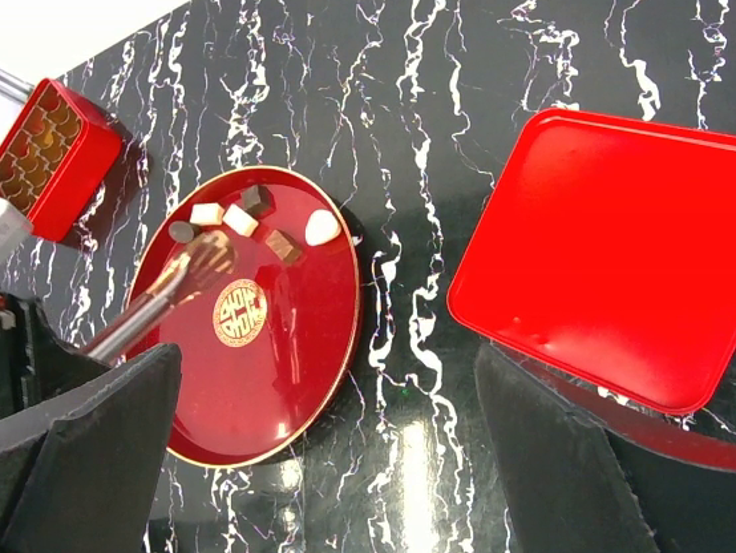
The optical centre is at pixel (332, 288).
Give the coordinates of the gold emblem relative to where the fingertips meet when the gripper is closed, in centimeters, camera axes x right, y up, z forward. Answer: (-9.3, -0.5, 38.6)
